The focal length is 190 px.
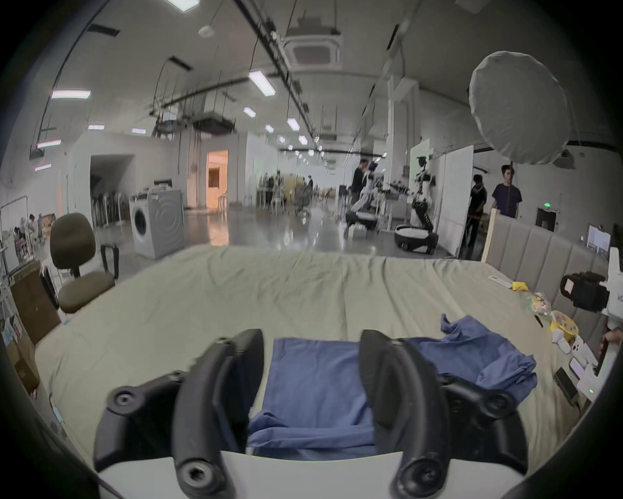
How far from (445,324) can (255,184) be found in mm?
7528

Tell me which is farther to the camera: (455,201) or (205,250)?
(455,201)

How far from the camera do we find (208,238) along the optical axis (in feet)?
10.13

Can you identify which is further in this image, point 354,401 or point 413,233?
point 413,233

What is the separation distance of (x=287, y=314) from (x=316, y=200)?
6554 millimetres

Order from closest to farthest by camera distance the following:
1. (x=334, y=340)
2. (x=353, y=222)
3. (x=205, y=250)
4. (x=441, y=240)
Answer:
(x=334, y=340), (x=205, y=250), (x=441, y=240), (x=353, y=222)

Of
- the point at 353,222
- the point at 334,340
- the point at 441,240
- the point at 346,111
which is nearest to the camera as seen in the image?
the point at 334,340

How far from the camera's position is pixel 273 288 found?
630 mm

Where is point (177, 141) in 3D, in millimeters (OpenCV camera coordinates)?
(-5370, -4311, 5411)

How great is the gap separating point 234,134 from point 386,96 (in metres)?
5.82

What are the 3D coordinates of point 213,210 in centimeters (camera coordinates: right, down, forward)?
(-348.8, -138.3, 597.6)

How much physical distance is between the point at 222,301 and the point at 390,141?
655.4 centimetres

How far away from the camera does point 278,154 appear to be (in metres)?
6.97

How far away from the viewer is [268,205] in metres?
6.15

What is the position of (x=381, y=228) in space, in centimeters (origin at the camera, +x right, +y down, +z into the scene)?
(157.9, -46.4, 401.7)

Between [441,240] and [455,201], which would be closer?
[455,201]

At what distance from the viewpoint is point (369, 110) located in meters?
5.73

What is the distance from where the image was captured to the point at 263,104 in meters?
5.72

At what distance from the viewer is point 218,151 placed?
6.17 meters

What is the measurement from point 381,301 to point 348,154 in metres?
7.38

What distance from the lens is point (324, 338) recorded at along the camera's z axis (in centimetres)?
41.5

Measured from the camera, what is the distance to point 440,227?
9.645 feet

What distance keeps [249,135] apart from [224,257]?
7.10 m
